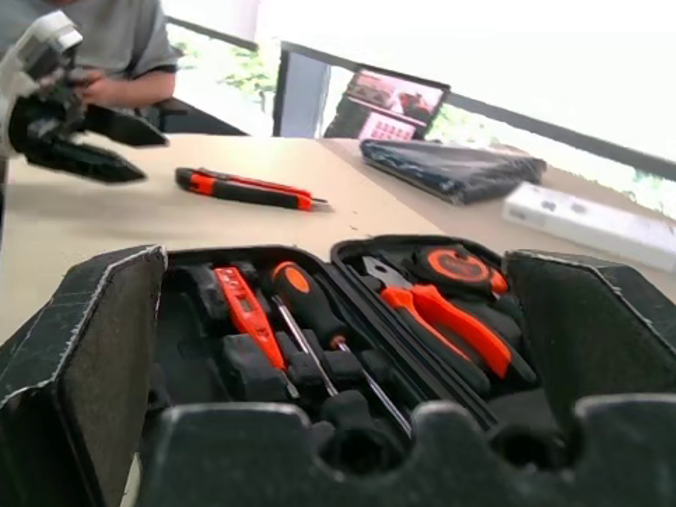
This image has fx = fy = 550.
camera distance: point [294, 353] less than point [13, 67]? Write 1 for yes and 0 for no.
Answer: 1
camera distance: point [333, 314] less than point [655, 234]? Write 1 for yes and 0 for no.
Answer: 1
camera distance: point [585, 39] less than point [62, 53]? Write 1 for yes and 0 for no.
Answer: 0
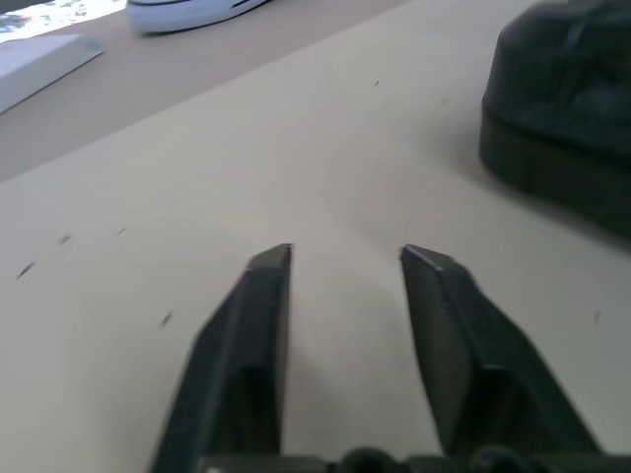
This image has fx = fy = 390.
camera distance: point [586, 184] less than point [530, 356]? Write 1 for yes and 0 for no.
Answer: 0
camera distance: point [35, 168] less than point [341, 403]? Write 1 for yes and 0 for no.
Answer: 0
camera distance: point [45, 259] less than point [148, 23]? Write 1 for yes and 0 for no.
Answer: 1
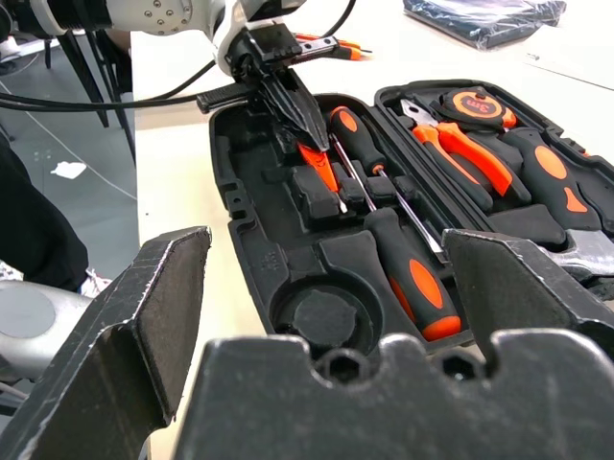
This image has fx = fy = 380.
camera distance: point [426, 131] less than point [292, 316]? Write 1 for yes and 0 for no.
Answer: 0
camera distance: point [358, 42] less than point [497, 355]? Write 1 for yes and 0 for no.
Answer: 0
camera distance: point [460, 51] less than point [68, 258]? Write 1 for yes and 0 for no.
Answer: 1
